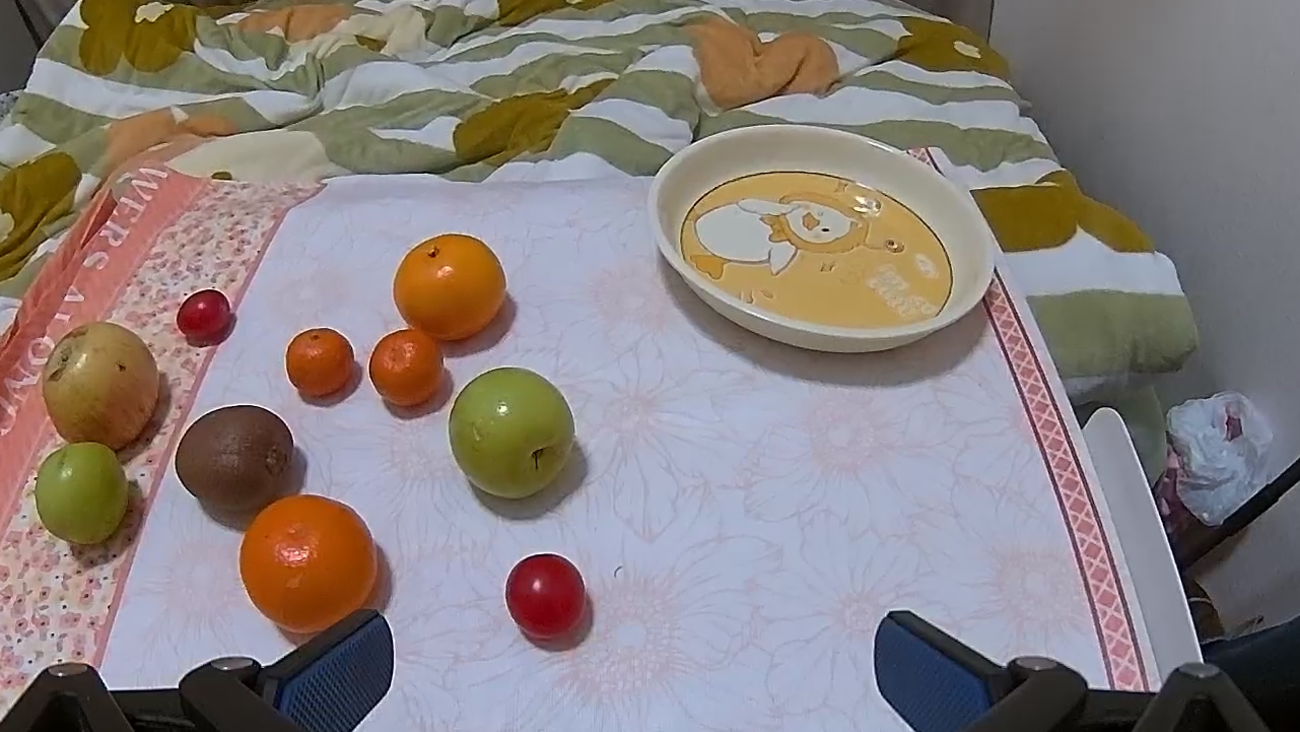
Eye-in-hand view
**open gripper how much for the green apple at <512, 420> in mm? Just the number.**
54

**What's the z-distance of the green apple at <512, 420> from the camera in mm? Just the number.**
305

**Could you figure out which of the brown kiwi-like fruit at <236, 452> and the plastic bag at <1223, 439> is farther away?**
plastic bag

